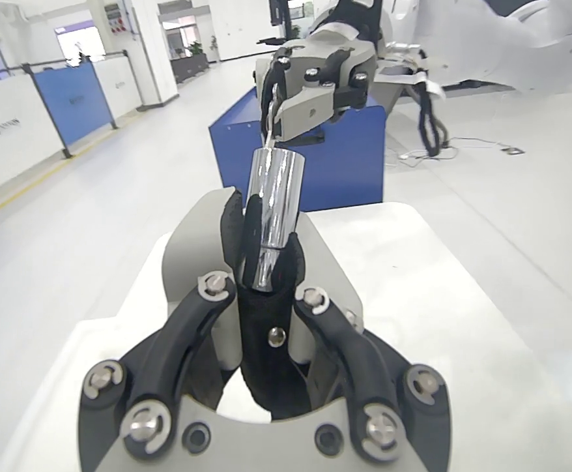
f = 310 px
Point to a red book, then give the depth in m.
I can't see the red book here.
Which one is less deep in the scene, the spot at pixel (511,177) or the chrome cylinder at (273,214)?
The chrome cylinder at (273,214)
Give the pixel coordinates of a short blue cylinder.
I can't find the short blue cylinder in this picture.
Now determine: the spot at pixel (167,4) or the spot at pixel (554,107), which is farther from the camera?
The spot at pixel (167,4)
